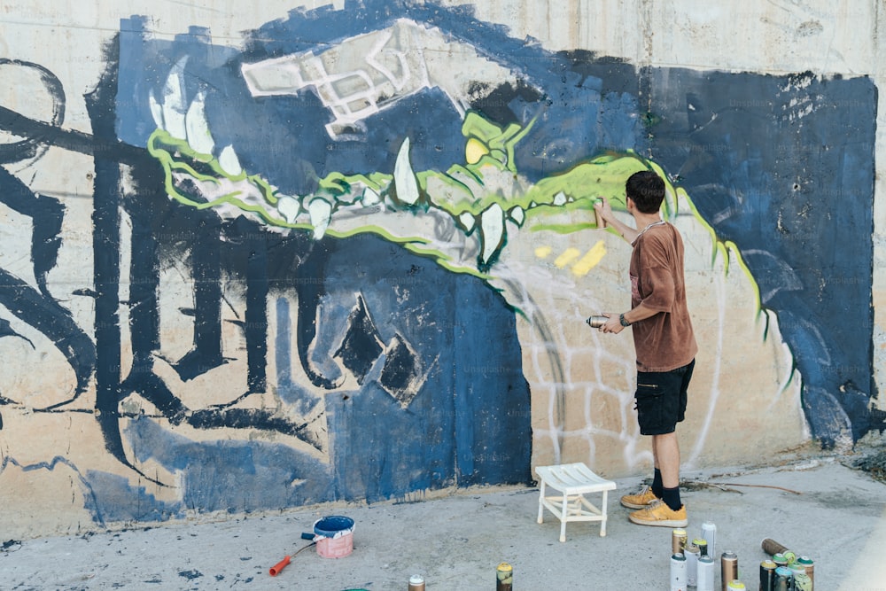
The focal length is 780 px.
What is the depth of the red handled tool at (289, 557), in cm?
348.2
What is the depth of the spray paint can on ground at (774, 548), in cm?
359.2
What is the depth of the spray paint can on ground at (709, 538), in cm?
351.2
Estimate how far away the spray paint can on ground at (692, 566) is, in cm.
337.9
